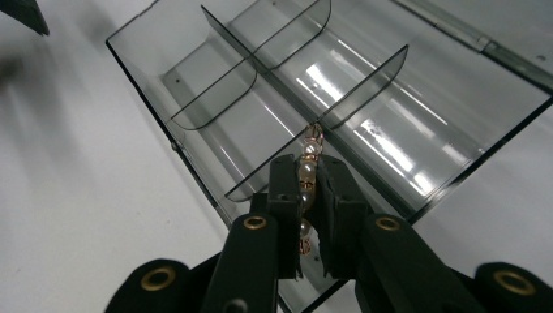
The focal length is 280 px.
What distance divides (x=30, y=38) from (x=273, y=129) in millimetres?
266

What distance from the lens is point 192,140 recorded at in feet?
0.599

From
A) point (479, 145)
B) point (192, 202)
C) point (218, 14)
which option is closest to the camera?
point (479, 145)

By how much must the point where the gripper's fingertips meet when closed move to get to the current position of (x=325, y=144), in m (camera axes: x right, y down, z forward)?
(0.019, -0.016, 0.045)

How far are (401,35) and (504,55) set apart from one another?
73mm

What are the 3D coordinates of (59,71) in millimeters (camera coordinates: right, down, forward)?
(-184, -74, 239)

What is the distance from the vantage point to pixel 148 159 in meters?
0.187

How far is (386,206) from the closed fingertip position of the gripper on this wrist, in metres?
0.057

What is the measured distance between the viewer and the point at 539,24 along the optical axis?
155 millimetres

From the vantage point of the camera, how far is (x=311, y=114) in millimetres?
163

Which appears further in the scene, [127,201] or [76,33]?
[76,33]

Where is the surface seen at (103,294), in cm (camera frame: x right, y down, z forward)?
(-10.0, 7.9, 16.3)

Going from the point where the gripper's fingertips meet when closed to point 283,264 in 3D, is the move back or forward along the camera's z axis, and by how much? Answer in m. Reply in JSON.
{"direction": "back", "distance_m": 0.038}

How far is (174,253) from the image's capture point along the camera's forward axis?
16.1 centimetres

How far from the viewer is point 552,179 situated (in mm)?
130

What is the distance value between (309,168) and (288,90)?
0.272 feet

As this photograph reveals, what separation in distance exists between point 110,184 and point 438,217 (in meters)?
0.196

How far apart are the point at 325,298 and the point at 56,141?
0.229m

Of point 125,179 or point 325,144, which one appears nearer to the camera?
point 325,144

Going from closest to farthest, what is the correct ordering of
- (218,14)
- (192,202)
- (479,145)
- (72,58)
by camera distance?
(479,145) → (192,202) → (218,14) → (72,58)

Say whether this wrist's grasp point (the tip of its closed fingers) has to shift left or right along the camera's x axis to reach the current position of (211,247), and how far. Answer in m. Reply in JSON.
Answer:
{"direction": "left", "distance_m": 0.044}

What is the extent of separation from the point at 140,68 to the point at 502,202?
0.244 m

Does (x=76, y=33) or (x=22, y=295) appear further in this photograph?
(x=76, y=33)

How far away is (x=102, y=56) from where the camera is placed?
0.232 meters

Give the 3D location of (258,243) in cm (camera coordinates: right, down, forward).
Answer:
(-0.4, 1.9, 6.1)

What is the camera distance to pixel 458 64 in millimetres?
158

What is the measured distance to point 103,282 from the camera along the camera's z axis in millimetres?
166
